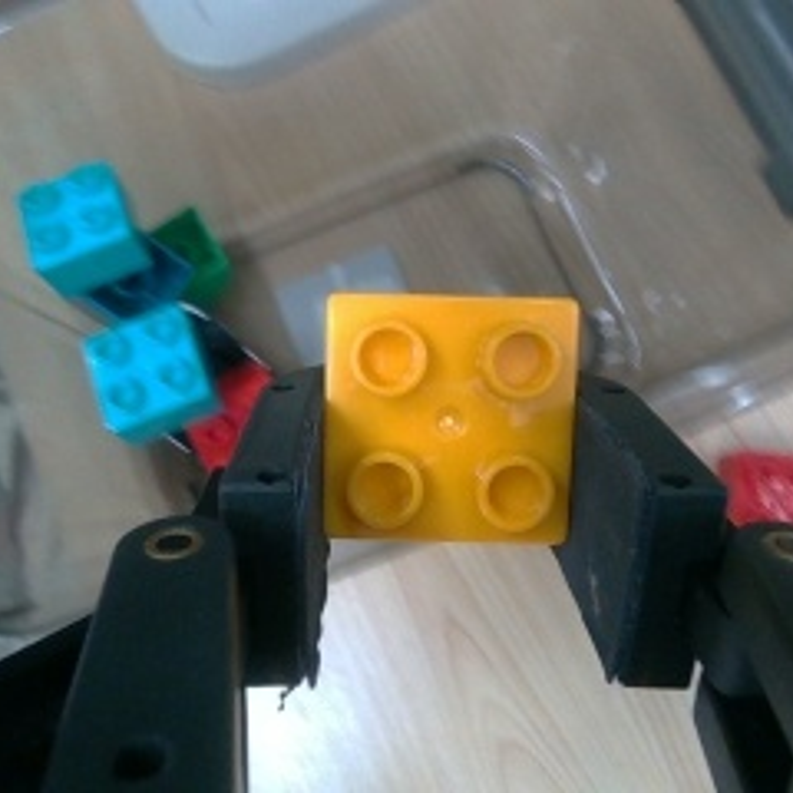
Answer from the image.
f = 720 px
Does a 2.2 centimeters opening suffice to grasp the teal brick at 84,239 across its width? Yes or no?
No.
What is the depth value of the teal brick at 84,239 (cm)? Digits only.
22.3
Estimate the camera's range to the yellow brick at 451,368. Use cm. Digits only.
10.1
